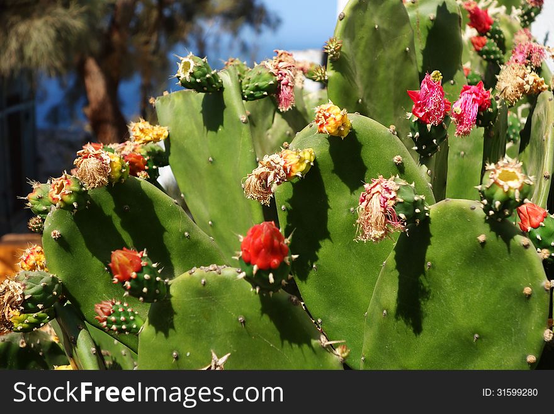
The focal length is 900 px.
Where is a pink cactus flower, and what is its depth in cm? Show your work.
Position in the image: (378, 210)
Edge pixels: (373, 241), (382, 176)
Size in the image = sqrt((382 - 373)**2 + (241 - 176)**2) = 66 px
Actual size ~ 5.2 cm
Depth = focal length * actual size / size in the image = 900 * 5.2 / 66 = 70.9 cm
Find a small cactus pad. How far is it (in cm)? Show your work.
Position in the image: (337, 223)
Edge pixels: (328, 334), (354, 115)
Size in the image = sqrt((354 - 328)**2 + (334 - 115)**2) = 221 px
Actual size ~ 19.7 cm
Depth = focal length * actual size / size in the image = 900 * 19.7 / 221 = 80.2 cm
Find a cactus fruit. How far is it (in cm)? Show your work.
Position in the image: (429, 115)
Edge pixels: (426, 155), (434, 71)
Size in the image = sqrt((434 - 426)**2 + (155 - 71)**2) = 84 px
Actual size ~ 7.4 cm
Depth = focal length * actual size / size in the image = 900 * 7.4 / 84 = 79.3 cm
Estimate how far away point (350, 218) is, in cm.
79.3
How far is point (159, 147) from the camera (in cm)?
100.7
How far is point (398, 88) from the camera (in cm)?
94.0
